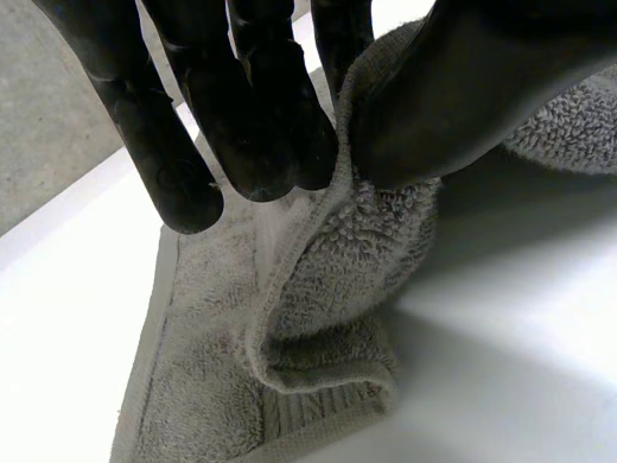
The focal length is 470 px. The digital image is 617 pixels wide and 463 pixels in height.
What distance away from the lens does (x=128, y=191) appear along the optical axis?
50.7cm

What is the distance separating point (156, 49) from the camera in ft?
2.23

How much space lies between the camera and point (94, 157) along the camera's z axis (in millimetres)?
655

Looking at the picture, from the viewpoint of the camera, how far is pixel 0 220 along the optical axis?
1.974 feet

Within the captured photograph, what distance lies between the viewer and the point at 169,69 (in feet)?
2.28

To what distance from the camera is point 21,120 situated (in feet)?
1.96

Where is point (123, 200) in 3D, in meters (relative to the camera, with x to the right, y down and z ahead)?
(-0.193, -0.033, 0.494)

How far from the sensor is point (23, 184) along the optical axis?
2.000 ft

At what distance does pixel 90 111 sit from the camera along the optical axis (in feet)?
2.11

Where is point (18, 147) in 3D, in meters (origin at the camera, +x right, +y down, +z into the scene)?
(-0.368, -0.107, 0.600)

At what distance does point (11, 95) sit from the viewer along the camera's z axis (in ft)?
1.93
